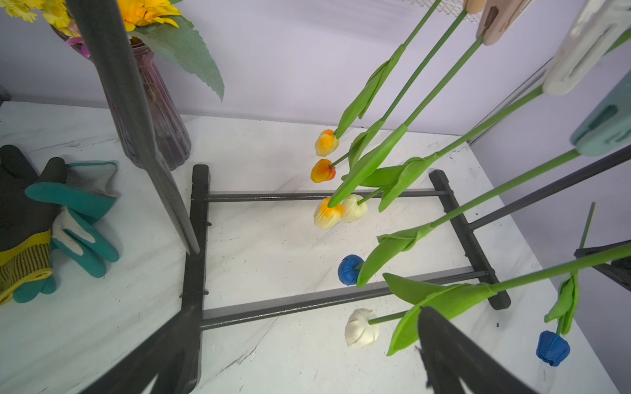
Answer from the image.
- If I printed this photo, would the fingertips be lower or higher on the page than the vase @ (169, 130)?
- In the photo, the fingertips appear lower than the vase @ (169, 130).
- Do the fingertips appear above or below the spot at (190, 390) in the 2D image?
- In the 2D image, the fingertips are above the spot at (190, 390).
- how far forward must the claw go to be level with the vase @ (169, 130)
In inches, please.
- Roughly 12 inches ahead of the tips.
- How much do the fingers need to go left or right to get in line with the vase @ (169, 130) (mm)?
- 229 millimeters to the left.
